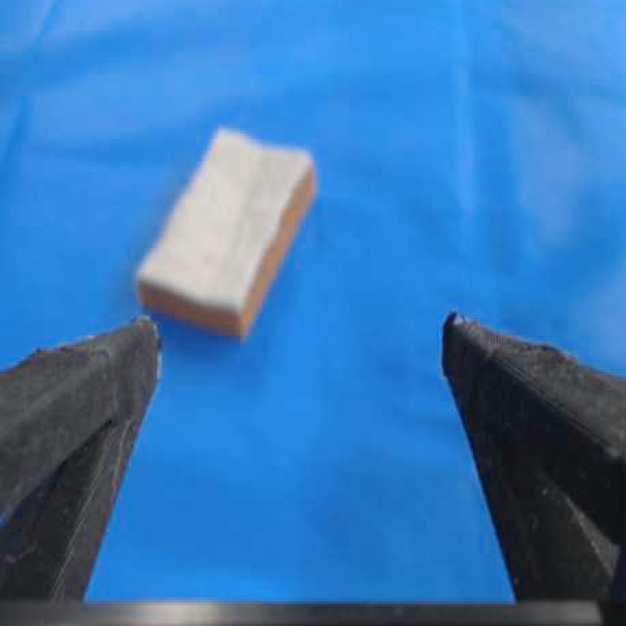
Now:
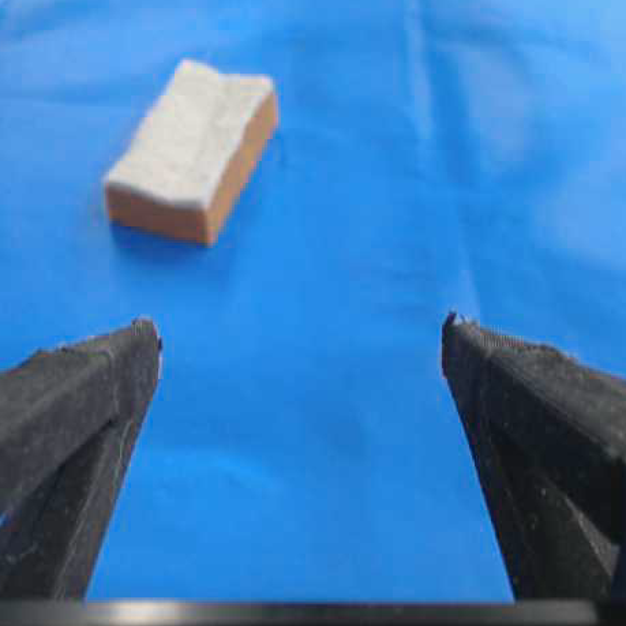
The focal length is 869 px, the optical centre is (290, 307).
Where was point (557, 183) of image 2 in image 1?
[605, 272]
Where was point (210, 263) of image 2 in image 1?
[242, 358]
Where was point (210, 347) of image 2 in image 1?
[240, 460]
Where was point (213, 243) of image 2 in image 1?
[246, 336]
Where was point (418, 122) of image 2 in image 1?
[462, 193]
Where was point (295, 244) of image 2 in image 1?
[329, 341]
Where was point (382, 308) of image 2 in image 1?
[416, 420]
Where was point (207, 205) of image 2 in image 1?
[241, 304]
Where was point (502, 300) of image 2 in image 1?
hidden
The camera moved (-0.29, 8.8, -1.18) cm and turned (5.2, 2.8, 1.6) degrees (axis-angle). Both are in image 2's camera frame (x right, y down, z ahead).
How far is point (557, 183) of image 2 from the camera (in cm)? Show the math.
Same point in image 1: (605, 272)
Lens distortion: small
With the camera's turn undone = (605, 272) rotated by (-5.2, -2.8, -1.6) degrees = (558, 343)
Disparity in y = 343 - 183 = 160 px
Pixels from centre = 343 - 307 = 36 px
Depth = (focal length * move down - pixels from centre * move ahead) / disparity = (869 * 8.8 - 36 * (-1.18)) / 160 = (7647.2 - (-42.48)) / 160 = 7689.68 / 160 = 48.1 cm
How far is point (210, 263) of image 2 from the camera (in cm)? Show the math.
Same point in image 1: (242, 358)
Lens distortion: small
With the camera's turn undone = (242, 358) rotated by (-5.2, -2.8, -1.6) degrees = (201, 440)
Disparity in y = 440 - 263 = 177 px
Pixels from centre = 440 - 307 = 133 px
Depth = (focal length * move down - pixels from centre * move ahead) / disparity = (869 * 8.8 - 133 * (-1.18)) / 177 = (7647.2 - (-156.94)) / 177 = 7804.14 / 177 = 44.1 cm
